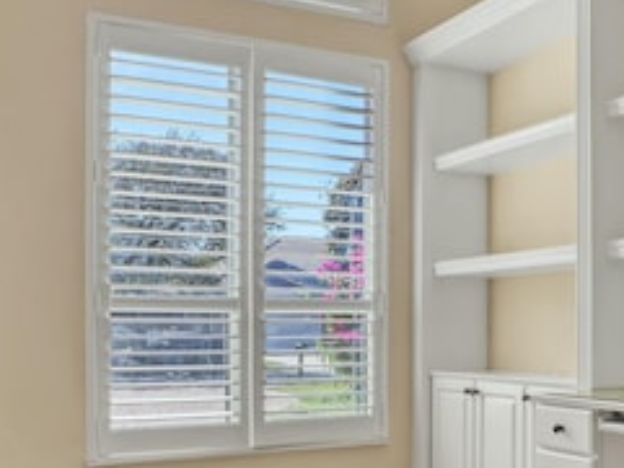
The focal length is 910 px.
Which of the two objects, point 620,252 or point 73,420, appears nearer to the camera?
point 620,252

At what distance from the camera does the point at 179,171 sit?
4.08 m

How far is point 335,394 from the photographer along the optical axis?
14.1ft

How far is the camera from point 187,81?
4.14m

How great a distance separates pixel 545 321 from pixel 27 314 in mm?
2204

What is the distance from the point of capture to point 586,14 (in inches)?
131

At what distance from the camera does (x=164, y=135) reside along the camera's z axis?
4.08m

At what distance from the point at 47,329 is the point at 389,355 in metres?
1.53

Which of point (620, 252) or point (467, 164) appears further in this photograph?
point (467, 164)

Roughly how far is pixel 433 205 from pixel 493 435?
1.21m

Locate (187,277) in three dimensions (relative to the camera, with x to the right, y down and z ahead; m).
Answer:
(-0.51, 0.20, 4.05)

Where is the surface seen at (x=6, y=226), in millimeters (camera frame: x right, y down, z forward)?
(-1176, -19, 3867)

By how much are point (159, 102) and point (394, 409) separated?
1791mm

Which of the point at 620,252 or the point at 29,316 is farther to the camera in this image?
the point at 29,316

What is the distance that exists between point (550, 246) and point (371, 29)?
4.59 ft

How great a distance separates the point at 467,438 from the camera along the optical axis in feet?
13.3

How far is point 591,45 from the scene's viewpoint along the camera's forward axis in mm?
3305

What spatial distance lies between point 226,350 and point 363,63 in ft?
5.02

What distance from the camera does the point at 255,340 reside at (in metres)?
4.14

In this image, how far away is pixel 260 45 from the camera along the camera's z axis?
4.27 metres

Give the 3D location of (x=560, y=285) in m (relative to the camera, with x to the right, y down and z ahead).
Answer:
(1.13, 0.23, 4.00)
